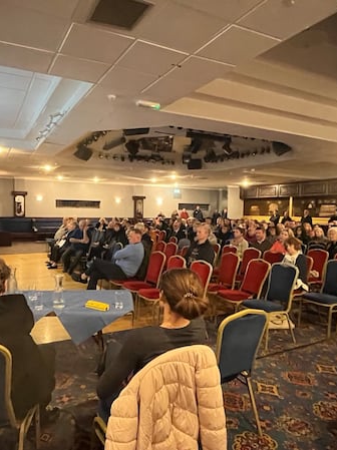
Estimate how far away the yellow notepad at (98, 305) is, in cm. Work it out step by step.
Edge pixels: (85, 303), (109, 308)
Physical span ≈ 21.3 cm
Span in pixels = √((109 − 85)² + (308 − 303)²) = 25 px
Focal length ≈ 330 px
Depth = focal length × physical span ÷ span in pixels = 330 × 21.3 ÷ 25 = 281.2 cm
